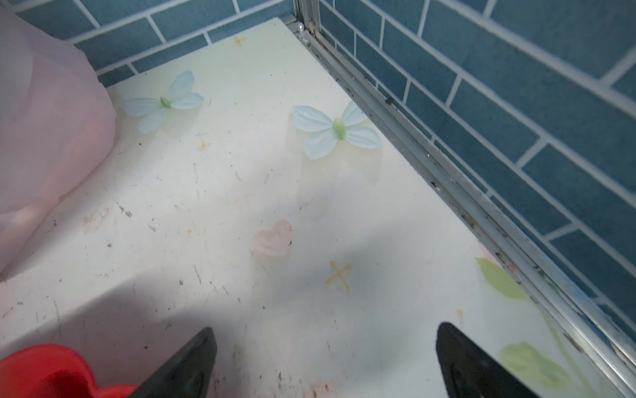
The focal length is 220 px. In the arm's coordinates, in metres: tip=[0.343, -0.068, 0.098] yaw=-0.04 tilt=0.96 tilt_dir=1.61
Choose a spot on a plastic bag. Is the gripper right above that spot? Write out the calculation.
Plastic bag: pixel (56, 105)
Going straight down, the gripper lands at: (332, 332)
Gap right in the image ≈ -0.261 m
Gap up in the image ≈ 0.178 m
Image right, in the arm's axes = (cos(yaw), sin(yaw)) = (cos(-0.04), sin(-0.04)) = (0.999, -0.040)
Image up, in the arm's axes = (-sin(yaw), cos(yaw)) = (0.040, 0.999)
Move = gap right * image right + gap up * image up = -0.261 * (0.999, -0.040) + 0.178 * (0.040, 0.999) = (-0.254, 0.188) m
New position = tip + move = (0.343, -0.068) + (-0.254, 0.188) = (0.089, 0.120) m
Distance to move = sqrt((-0.254)^2 + 0.188^2) = 0.316 m
Lined up (within 0.02 m)? 0.316 >= 0.02, so no
